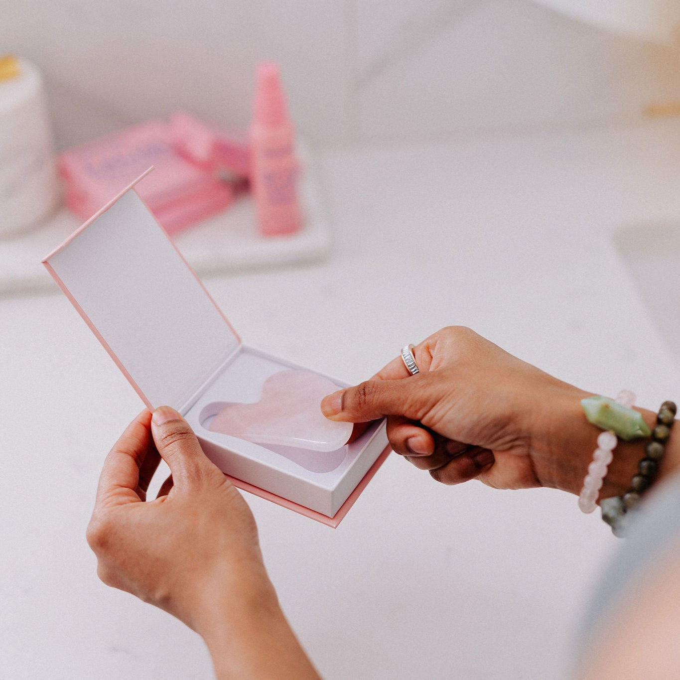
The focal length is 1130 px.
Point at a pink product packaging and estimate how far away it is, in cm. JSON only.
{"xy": [209, 366], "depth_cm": 59.4}
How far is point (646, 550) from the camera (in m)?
0.397
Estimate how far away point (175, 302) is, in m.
0.580
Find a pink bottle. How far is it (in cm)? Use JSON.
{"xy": [273, 157], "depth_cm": 71.7}
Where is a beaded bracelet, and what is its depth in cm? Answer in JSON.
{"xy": [643, 472], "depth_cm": 52.4}
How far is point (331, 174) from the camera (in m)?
0.830
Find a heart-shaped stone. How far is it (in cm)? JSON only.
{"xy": [286, 415], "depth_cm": 57.6}
